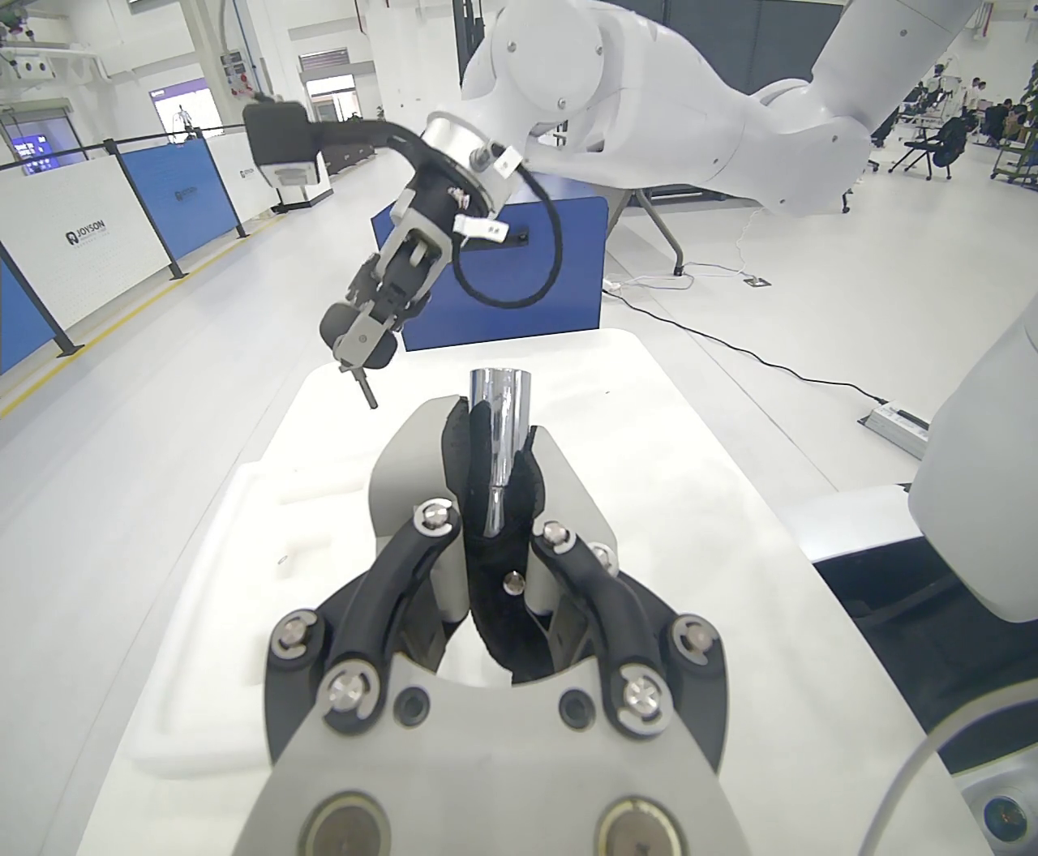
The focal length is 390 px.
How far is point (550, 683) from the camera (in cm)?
6.2
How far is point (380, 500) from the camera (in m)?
0.094
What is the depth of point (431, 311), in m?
0.762
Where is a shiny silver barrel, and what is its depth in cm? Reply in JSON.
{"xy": [503, 387], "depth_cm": 12.3}
